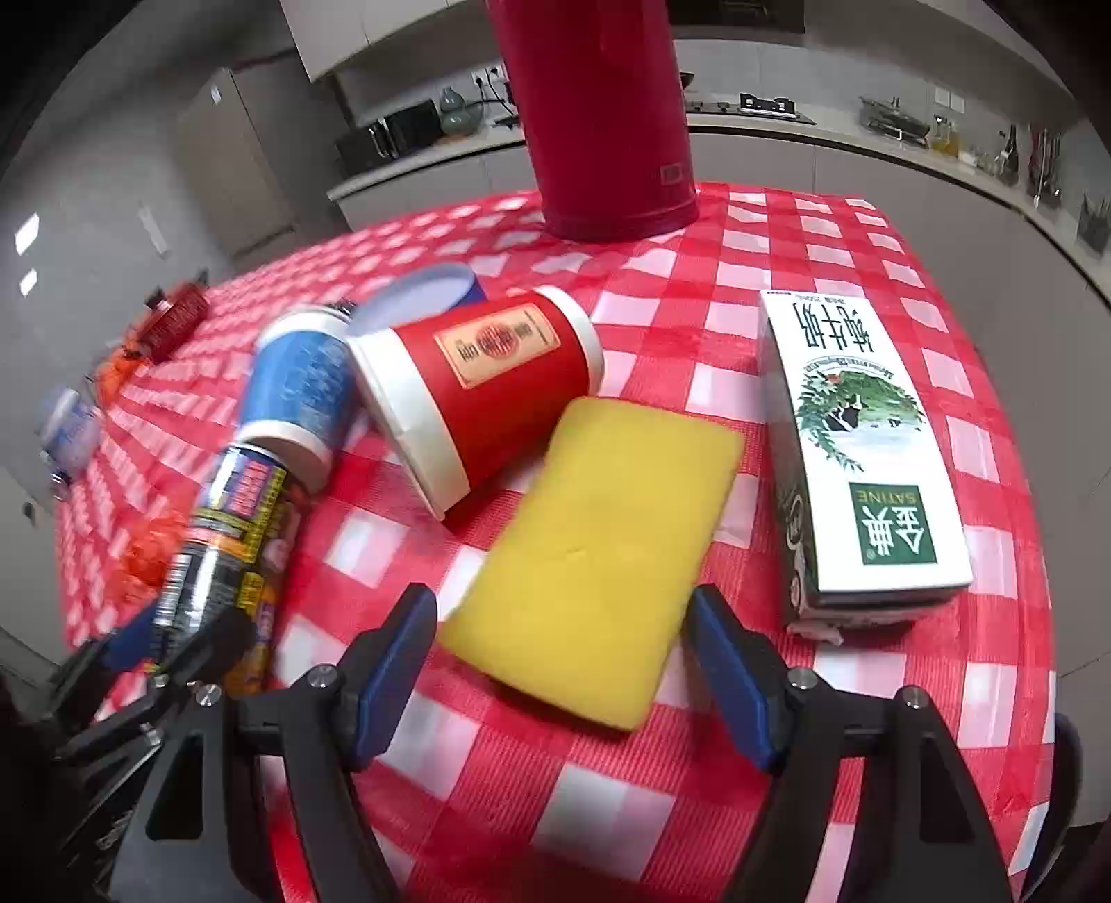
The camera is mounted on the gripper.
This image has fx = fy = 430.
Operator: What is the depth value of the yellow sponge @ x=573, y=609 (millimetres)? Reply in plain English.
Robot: From the lens, the yellow sponge @ x=573, y=609 is about 111 millimetres away.
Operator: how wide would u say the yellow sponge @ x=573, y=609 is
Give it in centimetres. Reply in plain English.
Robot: The yellow sponge @ x=573, y=609 measures 5.7 centimetres across.
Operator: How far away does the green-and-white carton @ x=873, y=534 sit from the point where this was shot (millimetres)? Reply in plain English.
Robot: The green-and-white carton @ x=873, y=534 lies at roughly 89 millimetres from the camera.
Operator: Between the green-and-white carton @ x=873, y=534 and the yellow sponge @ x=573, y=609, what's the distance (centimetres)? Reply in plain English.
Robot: The direct distance between the green-and-white carton @ x=873, y=534 and the yellow sponge @ x=573, y=609 works out to 8.4 centimetres.
